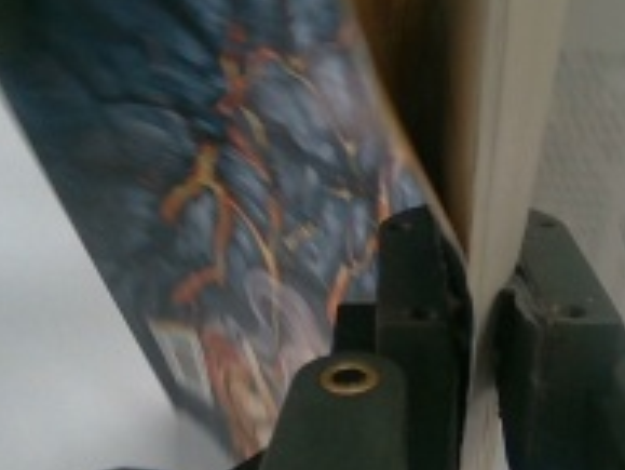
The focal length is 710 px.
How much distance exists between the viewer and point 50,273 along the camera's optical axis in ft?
1.198

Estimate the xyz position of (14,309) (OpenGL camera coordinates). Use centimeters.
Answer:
(-13.9, -3.5, -35.2)

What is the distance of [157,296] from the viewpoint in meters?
0.223

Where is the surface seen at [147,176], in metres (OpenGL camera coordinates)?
(-0.041, 0.015, -0.184)

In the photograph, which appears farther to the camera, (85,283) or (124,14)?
(85,283)

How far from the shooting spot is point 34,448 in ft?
0.988

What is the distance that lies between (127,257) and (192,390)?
0.070 meters

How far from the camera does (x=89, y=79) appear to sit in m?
0.166

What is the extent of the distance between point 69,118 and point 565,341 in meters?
0.143

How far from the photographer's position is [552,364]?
70 millimetres

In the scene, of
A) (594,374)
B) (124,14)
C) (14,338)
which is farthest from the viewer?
(14,338)

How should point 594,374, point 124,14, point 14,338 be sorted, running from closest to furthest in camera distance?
point 594,374 → point 124,14 → point 14,338

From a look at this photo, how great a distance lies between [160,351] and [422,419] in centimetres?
19.0

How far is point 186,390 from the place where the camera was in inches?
10.53

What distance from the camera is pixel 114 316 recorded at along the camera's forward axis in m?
0.342

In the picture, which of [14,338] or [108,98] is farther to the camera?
[14,338]

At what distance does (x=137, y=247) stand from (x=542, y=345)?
0.157 metres

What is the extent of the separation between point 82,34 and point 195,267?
7.0cm

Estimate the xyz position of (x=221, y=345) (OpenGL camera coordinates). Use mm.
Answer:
(-27, -34, -223)

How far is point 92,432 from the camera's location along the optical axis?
0.302 m

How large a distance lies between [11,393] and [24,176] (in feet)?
0.469

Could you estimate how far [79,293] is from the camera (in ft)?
1.162
